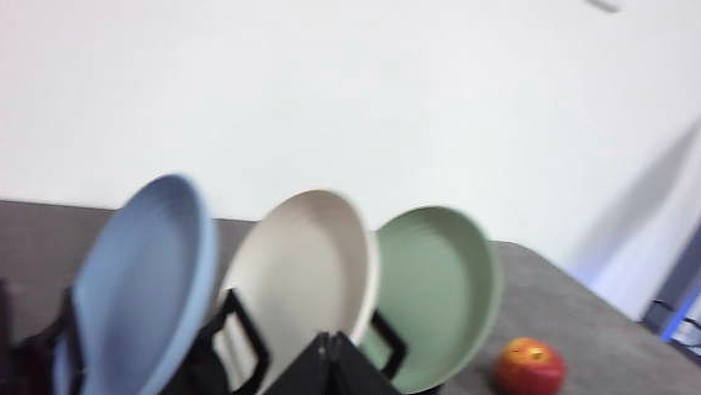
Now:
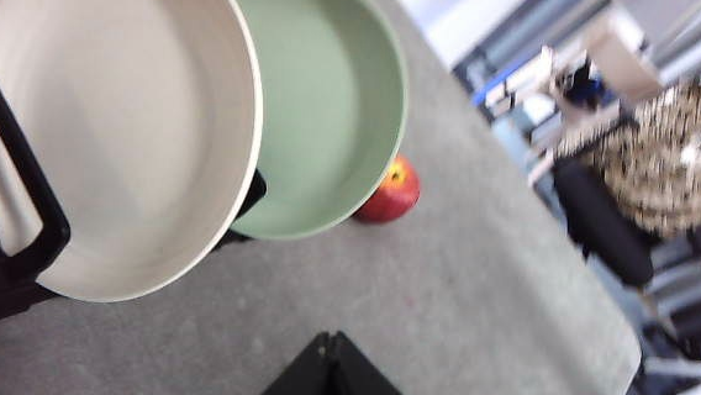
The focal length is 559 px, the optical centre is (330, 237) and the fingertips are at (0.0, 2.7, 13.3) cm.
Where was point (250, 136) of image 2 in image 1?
[365, 286]
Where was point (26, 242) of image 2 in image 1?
[246, 383]
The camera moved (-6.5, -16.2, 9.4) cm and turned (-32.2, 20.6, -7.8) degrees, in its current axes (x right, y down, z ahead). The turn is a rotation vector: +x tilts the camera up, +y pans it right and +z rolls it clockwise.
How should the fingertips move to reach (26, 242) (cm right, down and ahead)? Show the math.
Match in image 1: (246, 383)
Lens distortion: small
Without the rotation = (246, 383) rotated by (32.2, -20.6, 7.8) degrees = (9, 24)
Parallax in y = 24 - 242 = -218 px
Pixels from centre = 24 - 237 = -213 px
Depth = (focal length * move down - pixels from centre * move ahead) / parallax = (559 * (-16.2) - (-213) * 9.4) / (-218) = (-9055.8 - (-2002.2)) / (-218) = -7053.6 / (-218) = 32.4 cm
Right of the camera ~ -17.4 cm
Down from the camera ~ 0.3 cm
Offset = (right, down, depth) - fingertips = (-17.4, 0.3, 32.4) - (0.0, 2.7, 13.3) = (-17.4, -2.4, 19.1) cm
Between the fingers? no
